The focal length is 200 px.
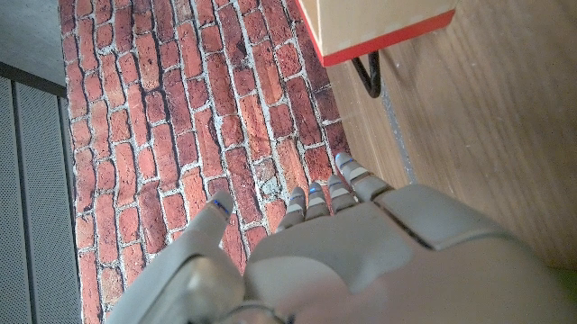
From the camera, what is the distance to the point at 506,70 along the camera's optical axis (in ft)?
0.361

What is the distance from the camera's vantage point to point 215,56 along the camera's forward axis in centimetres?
60.2

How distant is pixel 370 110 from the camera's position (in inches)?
12.17

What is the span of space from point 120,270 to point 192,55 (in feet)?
1.960

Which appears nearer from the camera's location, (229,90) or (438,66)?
(438,66)

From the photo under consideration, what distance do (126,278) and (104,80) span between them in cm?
56.2

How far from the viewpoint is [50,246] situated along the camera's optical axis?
1.063 meters

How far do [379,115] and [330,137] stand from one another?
23.7cm

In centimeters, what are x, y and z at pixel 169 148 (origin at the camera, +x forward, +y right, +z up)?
(58.0, -32.9, 4.8)

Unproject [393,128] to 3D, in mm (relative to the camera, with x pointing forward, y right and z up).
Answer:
(254, 139, 45)

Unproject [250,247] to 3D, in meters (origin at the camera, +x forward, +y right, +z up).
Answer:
(0.527, -0.088, -0.193)

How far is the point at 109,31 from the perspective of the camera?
66.1cm

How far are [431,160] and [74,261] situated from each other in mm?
1697

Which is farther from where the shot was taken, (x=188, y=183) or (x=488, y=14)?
(x=188, y=183)

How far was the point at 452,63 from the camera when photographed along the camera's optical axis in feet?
0.469

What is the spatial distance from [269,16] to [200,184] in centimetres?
48.5

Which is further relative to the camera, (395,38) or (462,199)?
(462,199)

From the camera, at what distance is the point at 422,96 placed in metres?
0.184

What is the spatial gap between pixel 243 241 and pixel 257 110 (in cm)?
33.1

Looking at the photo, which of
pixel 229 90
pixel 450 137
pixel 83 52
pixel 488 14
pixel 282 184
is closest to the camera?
pixel 488 14

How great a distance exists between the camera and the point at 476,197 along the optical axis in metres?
0.153

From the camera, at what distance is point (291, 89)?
0.554m

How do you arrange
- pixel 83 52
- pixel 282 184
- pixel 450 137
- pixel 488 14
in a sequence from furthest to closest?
pixel 83 52 > pixel 282 184 > pixel 450 137 > pixel 488 14
